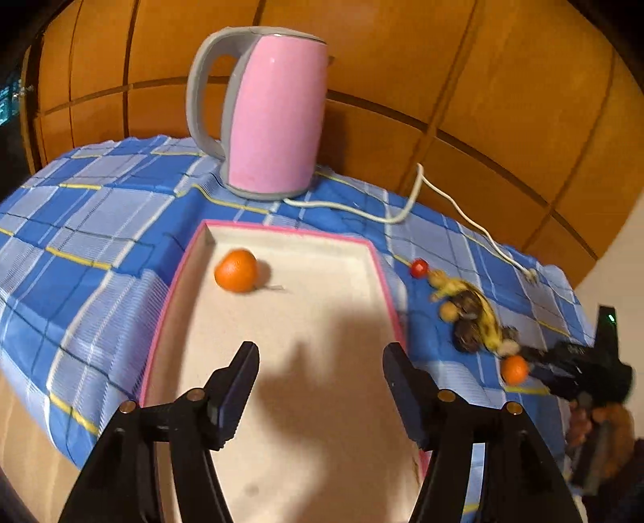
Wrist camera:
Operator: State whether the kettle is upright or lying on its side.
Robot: Standing upright
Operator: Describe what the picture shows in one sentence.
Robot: Black gripper jaws reach over a pink-rimmed white tray holding an orange fruit, on a blue checked cloth with a pink and grey kettle, more fruit and a second black gripper held by a hand nearby.
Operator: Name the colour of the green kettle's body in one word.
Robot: Pink
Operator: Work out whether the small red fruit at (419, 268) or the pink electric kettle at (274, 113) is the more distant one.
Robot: small red fruit
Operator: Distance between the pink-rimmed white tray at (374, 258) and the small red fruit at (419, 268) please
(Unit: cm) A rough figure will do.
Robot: 8
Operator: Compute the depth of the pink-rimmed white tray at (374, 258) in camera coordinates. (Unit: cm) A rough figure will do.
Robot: 26
